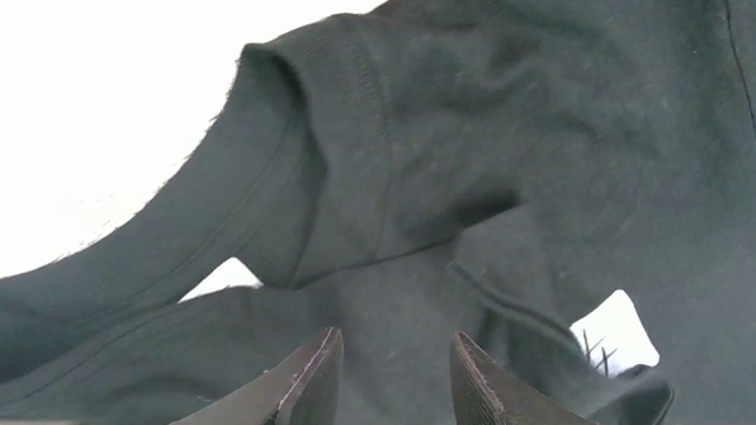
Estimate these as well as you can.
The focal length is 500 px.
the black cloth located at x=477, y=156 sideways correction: 32 mm right
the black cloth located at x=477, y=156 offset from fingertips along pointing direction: 76 mm
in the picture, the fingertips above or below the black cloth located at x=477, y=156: below
